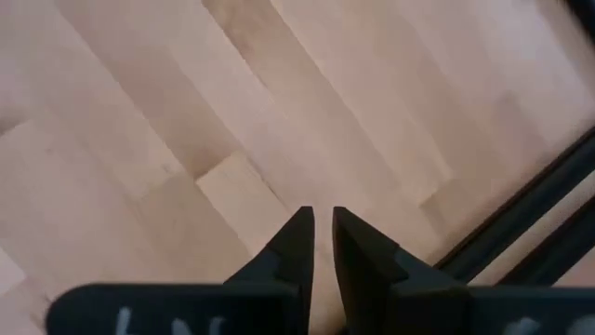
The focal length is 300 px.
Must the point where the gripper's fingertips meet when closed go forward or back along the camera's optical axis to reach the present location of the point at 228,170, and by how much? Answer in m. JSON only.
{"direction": "forward", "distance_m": 0.138}

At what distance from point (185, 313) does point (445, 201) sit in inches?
11.32

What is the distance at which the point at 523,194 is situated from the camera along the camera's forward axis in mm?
289

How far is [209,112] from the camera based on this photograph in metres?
0.245

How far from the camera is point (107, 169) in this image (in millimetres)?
232

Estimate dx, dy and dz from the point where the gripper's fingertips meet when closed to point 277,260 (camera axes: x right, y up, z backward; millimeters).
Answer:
(-15, -1, 45)

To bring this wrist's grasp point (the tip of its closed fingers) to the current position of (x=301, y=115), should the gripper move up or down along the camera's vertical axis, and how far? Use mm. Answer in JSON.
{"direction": "up", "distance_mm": 62}

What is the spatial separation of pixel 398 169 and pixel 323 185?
70mm

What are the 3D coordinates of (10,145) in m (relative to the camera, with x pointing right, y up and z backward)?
(-0.213, 0.016, -0.221)

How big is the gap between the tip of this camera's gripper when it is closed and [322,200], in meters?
0.152

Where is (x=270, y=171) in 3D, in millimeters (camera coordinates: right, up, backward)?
(-23, -4, -253)

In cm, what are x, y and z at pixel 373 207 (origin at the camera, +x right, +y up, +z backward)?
(6.8, -3.6, -26.7)

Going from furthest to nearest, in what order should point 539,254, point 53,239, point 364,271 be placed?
point 539,254, point 53,239, point 364,271

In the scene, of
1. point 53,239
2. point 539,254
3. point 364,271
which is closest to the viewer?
point 364,271

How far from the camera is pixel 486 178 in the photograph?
285 millimetres

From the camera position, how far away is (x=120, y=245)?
0.767ft

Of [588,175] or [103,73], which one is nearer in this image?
[103,73]

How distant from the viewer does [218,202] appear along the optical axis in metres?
0.246

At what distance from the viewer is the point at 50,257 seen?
225 millimetres

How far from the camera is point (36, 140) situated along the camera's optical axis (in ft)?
0.735

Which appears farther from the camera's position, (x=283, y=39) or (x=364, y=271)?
(x=283, y=39)

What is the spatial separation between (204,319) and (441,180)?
28.2 centimetres

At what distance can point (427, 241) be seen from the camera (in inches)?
10.87

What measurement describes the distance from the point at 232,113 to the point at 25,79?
0.507ft

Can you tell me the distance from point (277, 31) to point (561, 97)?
28.7 cm
